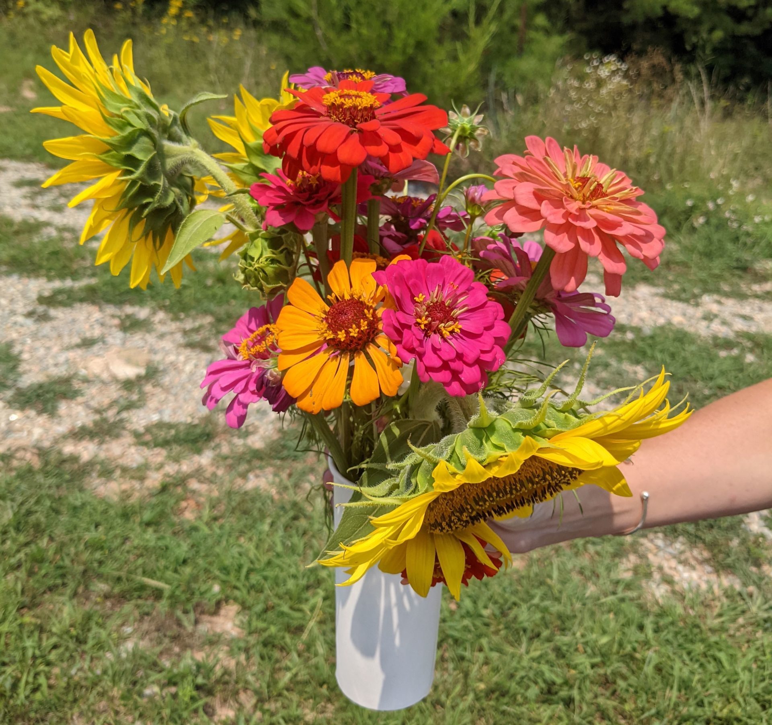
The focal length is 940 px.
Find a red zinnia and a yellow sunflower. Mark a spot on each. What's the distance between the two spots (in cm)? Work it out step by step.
Red zinnia: pixel (352, 130), depth ≈ 49.5 cm
Yellow sunflower: pixel (499, 484), depth ≈ 52.0 cm
Offset in the image plane ≈ 20.6 cm
Depth offset = 52.0 − 49.5 = 2.5 cm
Straight-line distance = √(offset in the image plane² + depth offset²) = √(20.6² + 2.5²) = 20.8 cm
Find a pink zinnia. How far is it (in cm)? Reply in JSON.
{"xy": [575, 211], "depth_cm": 47.9}
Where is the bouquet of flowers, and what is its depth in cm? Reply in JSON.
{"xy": [381, 313], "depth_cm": 49.3}
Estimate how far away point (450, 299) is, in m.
0.50
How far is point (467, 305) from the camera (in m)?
0.49
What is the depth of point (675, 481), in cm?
77.1
